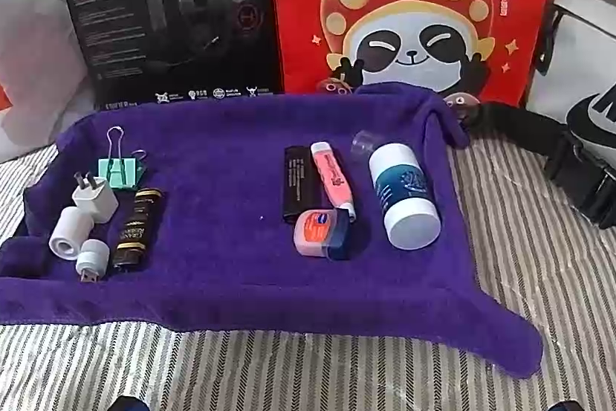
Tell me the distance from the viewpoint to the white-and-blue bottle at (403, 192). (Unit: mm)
292 mm.
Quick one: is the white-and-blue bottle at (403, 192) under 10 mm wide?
Nope.
